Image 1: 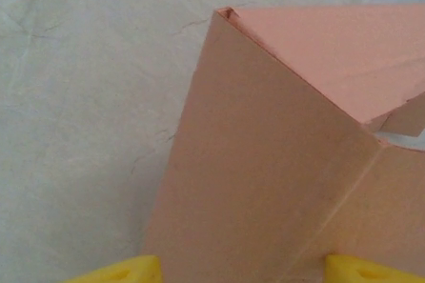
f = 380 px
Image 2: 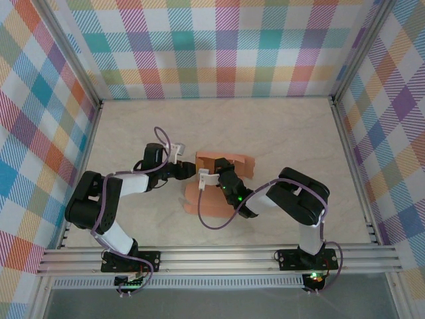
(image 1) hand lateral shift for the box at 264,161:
Right: 0.5 centimetres.
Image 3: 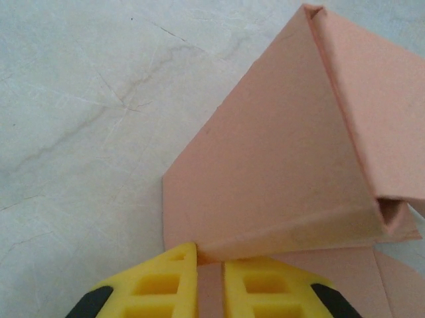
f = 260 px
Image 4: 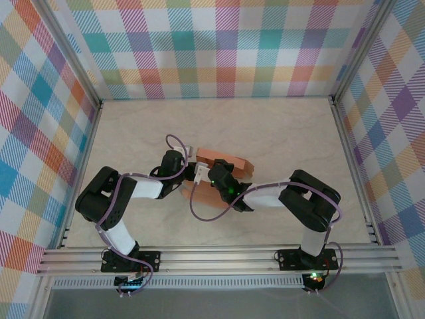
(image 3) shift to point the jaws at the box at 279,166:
Right: 1.3 centimetres, then up: 4.8 centimetres.
